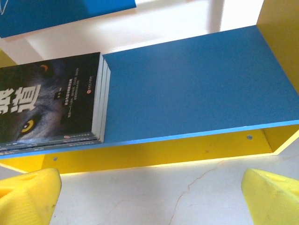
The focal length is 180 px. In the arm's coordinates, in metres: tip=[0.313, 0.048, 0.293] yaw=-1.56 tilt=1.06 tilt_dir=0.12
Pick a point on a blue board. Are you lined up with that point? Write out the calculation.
Blue board: at (187, 79)
Where the gripper would land if it went straight down: (179, 217)
Offset right in the picture ≈ 0.034 m
Offset up in the picture ≈ 0.181 m
Picture right, in the arm's axes = (cos(yaw), sin(yaw)) = (cos(-1.56), sin(-1.56)) = (0.011, -1.000)
Picture up, in the arm's axes = (-sin(yaw), cos(yaw)) = (1.000, 0.011)
Move = offset right × picture right + offset up × picture up = 0.034 × (0.011, -1.000) + 0.181 × (1.000, 0.011) = (0.181, -0.032) m
Target = tip + move = (0.313, 0.048) + (0.181, -0.032) = (0.494, 0.016) m
Distance to move = √(0.181² + (-0.032)²) = 0.184 m
Lined up (within 0.02 m)? 0.184 ≥ 0.02, so no
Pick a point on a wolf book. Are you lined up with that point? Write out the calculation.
Wolf book: at (51, 100)
Where the gripper would land if it went straight down: (179, 217)
Offset right in the picture ≈ -0.170 m
Offset up in the picture ≈ 0.140 m
Picture right, in the arm's axes = (cos(yaw), sin(yaw)) = (cos(-1.56), sin(-1.56)) = (0.011, -1.000)
Picture up, in the arm's axes = (-sin(yaw), cos(yaw)) = (1.000, 0.011)
Move = offset right × picture right + offset up × picture up = -0.170 × (0.011, -1.000) + 0.140 × (1.000, 0.011) = (0.138, 0.172) m
Target = tip + move = (0.313, 0.048) + (0.138, 0.172) = (0.451, 0.220) m
Distance to move = √(0.138² + 0.172²) = 0.221 m
Lined up (within 0.02 m)? 0.221 ≥ 0.02, so no
